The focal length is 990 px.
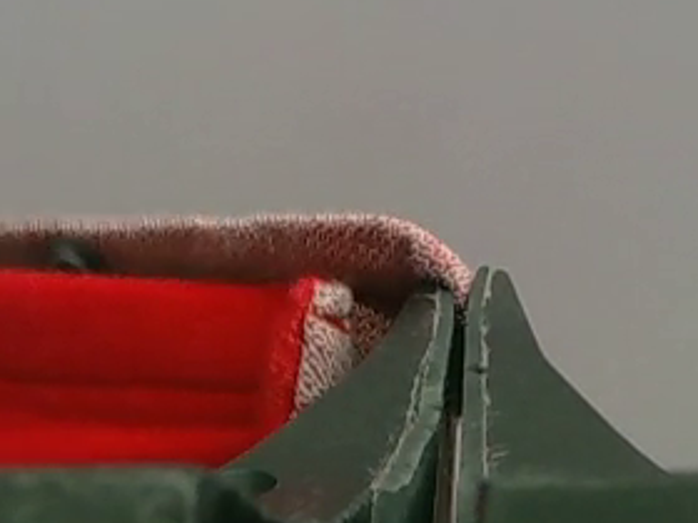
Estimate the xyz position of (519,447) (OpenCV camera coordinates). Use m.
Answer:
(0.014, 0.016, 0.084)

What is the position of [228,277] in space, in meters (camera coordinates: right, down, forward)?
(-0.019, 0.002, 0.165)

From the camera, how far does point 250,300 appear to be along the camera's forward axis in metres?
0.157

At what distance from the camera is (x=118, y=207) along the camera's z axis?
0.676 m

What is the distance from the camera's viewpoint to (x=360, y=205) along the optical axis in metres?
0.597

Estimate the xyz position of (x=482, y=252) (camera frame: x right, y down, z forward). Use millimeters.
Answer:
(78, -5, 569)

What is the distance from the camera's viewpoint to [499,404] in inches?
3.67

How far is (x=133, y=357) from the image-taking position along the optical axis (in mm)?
163

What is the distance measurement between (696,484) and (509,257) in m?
0.535

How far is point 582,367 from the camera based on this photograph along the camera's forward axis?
560mm

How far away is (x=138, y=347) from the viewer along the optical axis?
0.162 m

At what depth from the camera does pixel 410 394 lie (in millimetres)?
99

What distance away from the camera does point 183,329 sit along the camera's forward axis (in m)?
0.159
